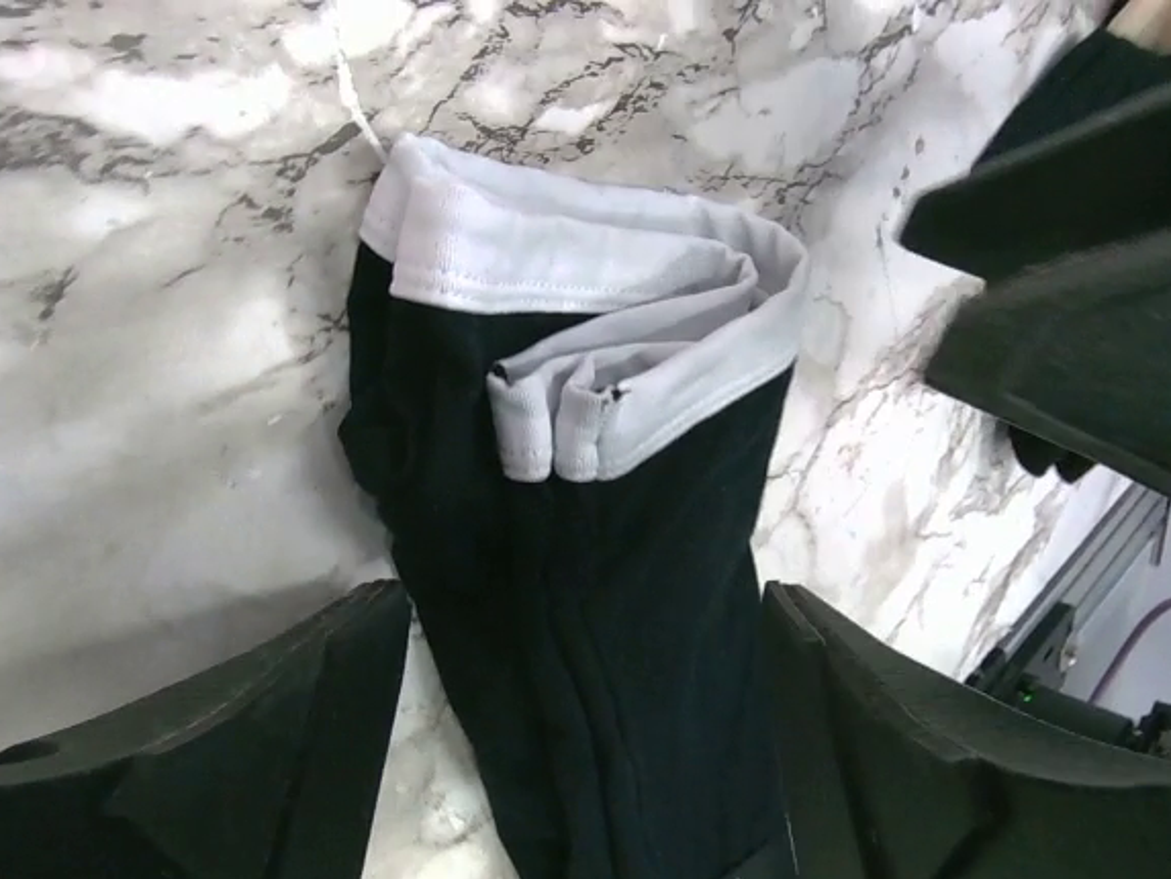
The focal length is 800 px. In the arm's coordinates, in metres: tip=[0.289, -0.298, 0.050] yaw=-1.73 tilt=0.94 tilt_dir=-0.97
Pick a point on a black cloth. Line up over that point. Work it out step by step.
Black cloth: pixel (591, 612)
Going straight down, the gripper lands at: (533, 581)
Gap right in the image ≈ 0.012 m
Gap up in the image ≈ -0.010 m
Image right, in the arm's axes = (cos(yaw), sin(yaw)) = (cos(-1.73), sin(-1.73)) = (-0.159, -0.987)
Image up, in the arm's axes = (-sin(yaw), cos(yaw)) = (0.987, -0.159)
Move = gap right × image right + gap up × image up = 0.012 × (-0.159, -0.987) + (-0.010) × (0.987, -0.159) = (-0.012, -0.010) m
New position = tip + move = (0.289, -0.298) + (-0.012, -0.010) = (0.277, -0.308) m
Distance to move = √((-0.012)² + (-0.010)²) = 0.016 m
Lined up before moving (within 0.02 m)? 0.016 < 0.02, so yes
